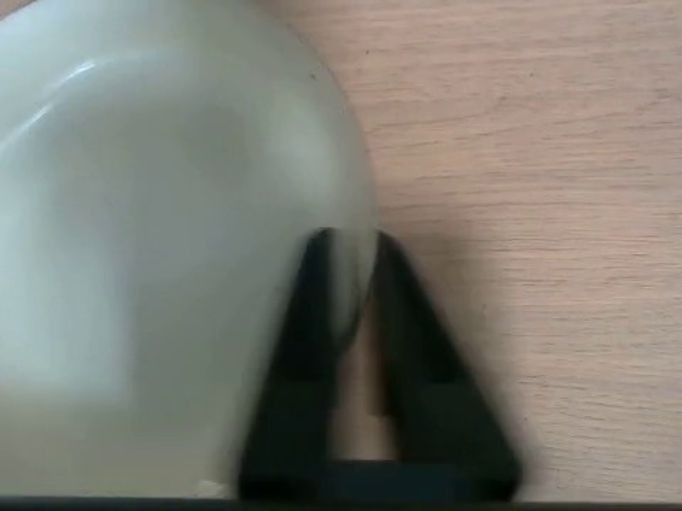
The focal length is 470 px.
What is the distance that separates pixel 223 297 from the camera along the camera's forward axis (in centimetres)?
15.5

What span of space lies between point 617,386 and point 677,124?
88mm

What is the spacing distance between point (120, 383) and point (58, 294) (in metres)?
0.041

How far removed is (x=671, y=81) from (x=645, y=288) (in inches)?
2.71

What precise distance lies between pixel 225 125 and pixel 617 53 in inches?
5.22

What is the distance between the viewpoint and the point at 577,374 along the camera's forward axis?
14.6 centimetres

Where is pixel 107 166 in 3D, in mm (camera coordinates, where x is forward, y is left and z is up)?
(162, 84, 32)

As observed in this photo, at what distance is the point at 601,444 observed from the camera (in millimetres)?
141

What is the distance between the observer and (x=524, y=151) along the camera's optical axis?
158mm

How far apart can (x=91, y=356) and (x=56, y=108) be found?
91 millimetres

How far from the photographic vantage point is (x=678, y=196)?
155 millimetres

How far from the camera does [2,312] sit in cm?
16.3

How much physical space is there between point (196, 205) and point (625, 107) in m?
0.148

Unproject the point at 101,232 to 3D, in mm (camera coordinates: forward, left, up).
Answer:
(162, 86, 8)

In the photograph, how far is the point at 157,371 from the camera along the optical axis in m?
0.155

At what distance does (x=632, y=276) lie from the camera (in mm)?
152

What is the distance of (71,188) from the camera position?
164 millimetres

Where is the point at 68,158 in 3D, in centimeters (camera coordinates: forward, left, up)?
(16.3, 9.9, 3.6)
